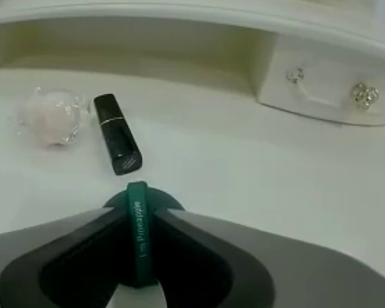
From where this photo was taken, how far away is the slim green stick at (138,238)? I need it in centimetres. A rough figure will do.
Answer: About 11 centimetres
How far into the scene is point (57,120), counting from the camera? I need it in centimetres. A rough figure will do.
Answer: About 13 centimetres
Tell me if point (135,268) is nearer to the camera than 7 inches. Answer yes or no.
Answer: Yes
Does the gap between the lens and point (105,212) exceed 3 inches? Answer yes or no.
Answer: Yes
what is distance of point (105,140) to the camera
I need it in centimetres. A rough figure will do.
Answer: About 14 centimetres
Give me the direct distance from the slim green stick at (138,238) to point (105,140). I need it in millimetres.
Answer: About 72 millimetres
